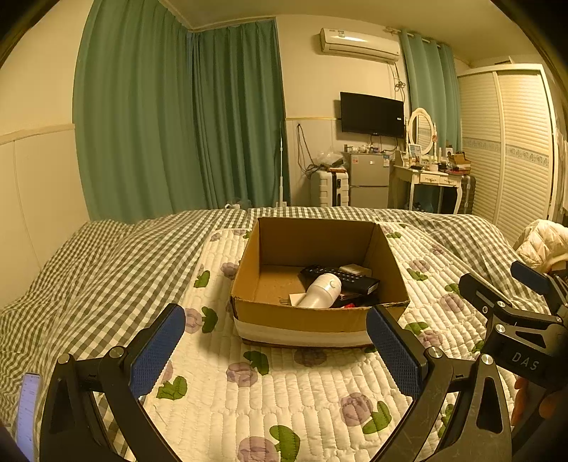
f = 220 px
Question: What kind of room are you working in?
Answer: You are working in what looks like a bedroom.

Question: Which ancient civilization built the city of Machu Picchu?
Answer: Machu Picchu was built by the Inca civilization.

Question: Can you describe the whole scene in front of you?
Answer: An open cardboard box holding a white bottle-like object and some dark items sits on a bed with a quilted floral cover and checked fabric around it. Behind the bed are green curtains, a wall-mounted air conditioner, a television, a small fridge, a dressing table with a mirror, and a white wardrobe. Black gripper parts with blue-grey pads are visible in the foreground.

Question: What's the depth to the cardboard box at (319,320)? Use a full sentence.
Answer: The camera sees the cardboard box at (319,320) at a depth of 23.9 cm.

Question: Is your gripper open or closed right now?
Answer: It is open.

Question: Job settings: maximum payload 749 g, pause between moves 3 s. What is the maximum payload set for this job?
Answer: The maximum payload is set to 749 g.

Question: For this photo, is point (346,414) or the point at (340,277) closer to the camera? Use a full sentence.
Answer: Of the point at (340,277) and point (346,414), the one nearer the lens is point (346,414).

